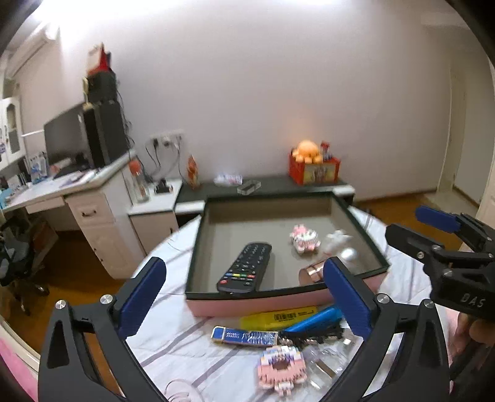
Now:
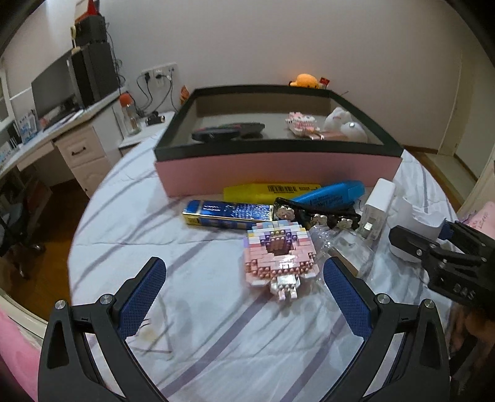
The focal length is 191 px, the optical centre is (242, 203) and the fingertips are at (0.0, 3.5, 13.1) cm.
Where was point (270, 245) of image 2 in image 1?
[275, 364]
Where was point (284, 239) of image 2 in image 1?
[284, 359]
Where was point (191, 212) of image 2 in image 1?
[217, 338]
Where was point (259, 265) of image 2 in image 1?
[267, 377]
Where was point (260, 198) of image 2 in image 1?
[268, 326]
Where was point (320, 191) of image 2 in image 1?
[313, 318]
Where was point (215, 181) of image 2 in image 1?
[233, 310]
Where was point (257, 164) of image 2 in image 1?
[266, 303]
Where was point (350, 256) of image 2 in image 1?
[332, 361]
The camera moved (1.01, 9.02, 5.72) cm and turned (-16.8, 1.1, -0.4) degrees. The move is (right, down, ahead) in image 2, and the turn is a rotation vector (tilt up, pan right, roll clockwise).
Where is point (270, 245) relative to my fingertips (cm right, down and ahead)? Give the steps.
Match in image 1: (275, 364)
Lens distortion: too large to triangulate
Depth ≈ 12.8 cm
Right of the camera = (x − centre x) × depth ÷ focal length = (270 − 242) × 12.8 ÷ 191 = 1.9 cm
Down from the camera = (y − centre y) × depth ÷ focal length = (245 − 203) × 12.8 ÷ 191 = 2.8 cm
Offset = (right, down, depth) − fingertips = (1.9, 2.8, 12.8) − (0.0, 3.5, 13.1) = (1.9, -0.7, -0.3) cm
Between the fingers? yes
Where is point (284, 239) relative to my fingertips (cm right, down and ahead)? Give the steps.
Match in image 1: (284, 359)
Lens distortion: too large to triangulate
Depth ≈ 13.1 cm
Right of the camera = (x − centre x) × depth ÷ focal length = (284 − 242) × 13.1 ÷ 191 = 2.9 cm
Down from the camera = (y − centre y) × depth ÷ focal length = (239 − 203) × 13.1 ÷ 191 = 2.5 cm
Offset = (right, down, depth) − fingertips = (2.9, 2.5, 13.1) − (0.0, 3.5, 13.1) = (2.9, -1.0, 0.0) cm
Between the fingers? maybe
